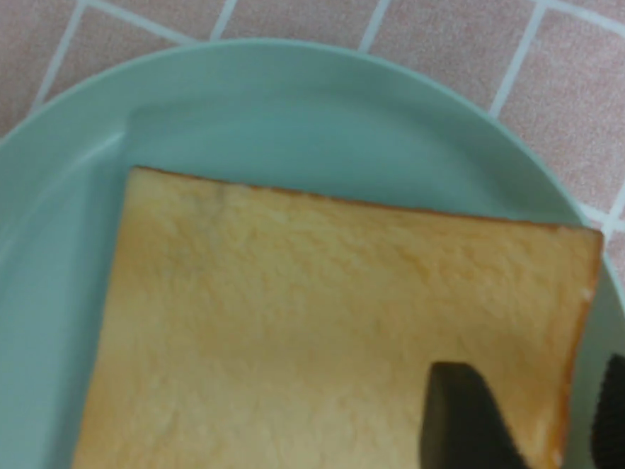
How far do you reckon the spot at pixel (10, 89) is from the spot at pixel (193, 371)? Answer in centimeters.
12 cm
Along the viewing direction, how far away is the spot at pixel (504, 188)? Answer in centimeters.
17 cm
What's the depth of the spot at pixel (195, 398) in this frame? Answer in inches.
6 in
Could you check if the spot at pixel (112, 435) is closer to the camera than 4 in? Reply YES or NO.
NO
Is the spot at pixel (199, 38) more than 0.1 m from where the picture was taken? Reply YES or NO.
YES
